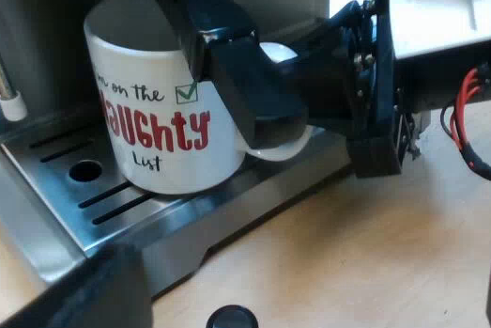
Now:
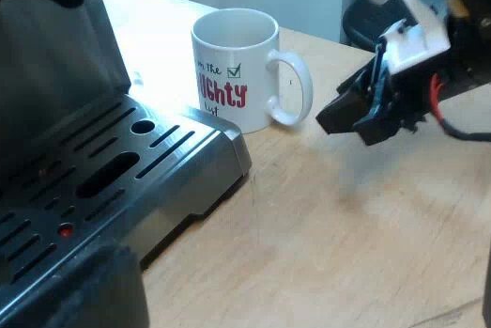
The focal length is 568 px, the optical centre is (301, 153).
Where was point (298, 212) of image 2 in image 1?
[466, 182]
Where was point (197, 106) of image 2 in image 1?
hidden
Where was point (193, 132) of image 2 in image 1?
hidden
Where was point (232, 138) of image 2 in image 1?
hidden
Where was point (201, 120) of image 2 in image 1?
hidden
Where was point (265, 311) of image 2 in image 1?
[424, 264]
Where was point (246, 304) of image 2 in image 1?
[406, 252]
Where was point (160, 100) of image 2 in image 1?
hidden
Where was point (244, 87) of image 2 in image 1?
hidden
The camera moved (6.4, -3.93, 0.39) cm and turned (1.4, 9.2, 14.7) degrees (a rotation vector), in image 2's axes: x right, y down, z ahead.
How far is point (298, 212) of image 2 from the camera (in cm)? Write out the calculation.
Match in image 1: (466, 182)
Lens distortion: small
Without the rotation = (466, 182) rotated by (-1.4, -9.2, -14.7) degrees = (375, 165)
Shift in x = 375 − 298 = 77 px
Pixels from centre = 375 − 301 = 74 px
Depth = (focal length × move right − pixels from centre × move ahead) / shift = (568 × 6.4 − 74 × 0.39) / 77 = (3635.2 − 28.86) / 77 = 3606.34 / 77 = 46.8 cm
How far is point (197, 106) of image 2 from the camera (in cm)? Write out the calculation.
Match in image 1: hidden, so can't triangulate
Depth by eye ≈ 58.4 cm
